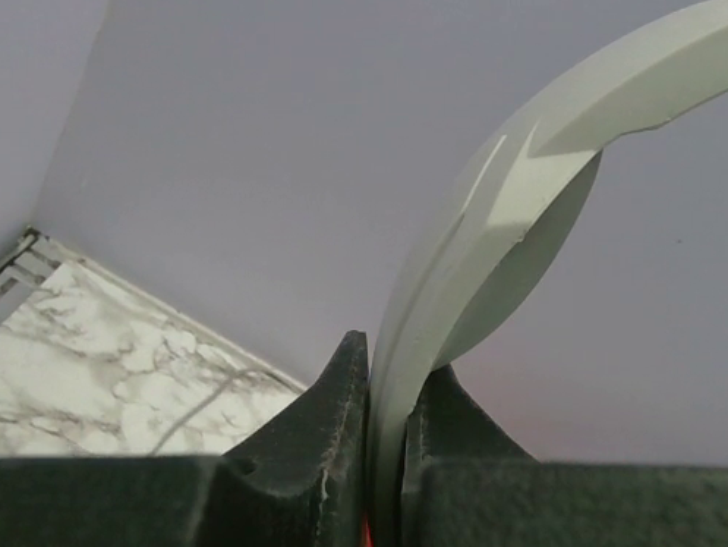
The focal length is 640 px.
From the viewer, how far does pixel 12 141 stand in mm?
624

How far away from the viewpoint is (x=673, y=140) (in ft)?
1.870

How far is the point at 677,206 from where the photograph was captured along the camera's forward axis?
0.609 m

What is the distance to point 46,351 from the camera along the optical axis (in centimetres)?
72.4

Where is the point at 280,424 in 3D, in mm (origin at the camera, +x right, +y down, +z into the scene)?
(-12, 21, 92)

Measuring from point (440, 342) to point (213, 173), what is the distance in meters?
0.657

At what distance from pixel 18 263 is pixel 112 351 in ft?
0.518

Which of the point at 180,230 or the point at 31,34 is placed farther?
the point at 180,230

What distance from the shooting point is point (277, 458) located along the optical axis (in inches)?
3.05

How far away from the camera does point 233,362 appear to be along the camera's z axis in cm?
84.7

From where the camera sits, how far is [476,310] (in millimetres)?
107

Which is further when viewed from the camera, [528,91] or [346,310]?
[346,310]

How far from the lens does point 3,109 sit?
56.6cm

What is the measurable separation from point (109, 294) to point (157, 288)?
58mm

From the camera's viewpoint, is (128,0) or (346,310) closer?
(128,0)

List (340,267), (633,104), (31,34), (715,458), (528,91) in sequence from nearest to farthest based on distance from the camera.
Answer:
(633,104) → (31,34) → (528,91) → (340,267) → (715,458)

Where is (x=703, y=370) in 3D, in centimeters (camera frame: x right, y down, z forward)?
(41.0, 11.7, 72.7)

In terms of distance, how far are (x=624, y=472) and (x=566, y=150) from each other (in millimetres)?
64

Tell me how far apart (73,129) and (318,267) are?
306 millimetres

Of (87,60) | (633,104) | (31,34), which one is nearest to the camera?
(633,104)

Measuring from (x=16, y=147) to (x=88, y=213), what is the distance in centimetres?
15.7

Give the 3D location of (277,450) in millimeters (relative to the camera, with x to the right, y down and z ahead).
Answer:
(-10, 22, 80)

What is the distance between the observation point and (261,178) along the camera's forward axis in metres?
0.707
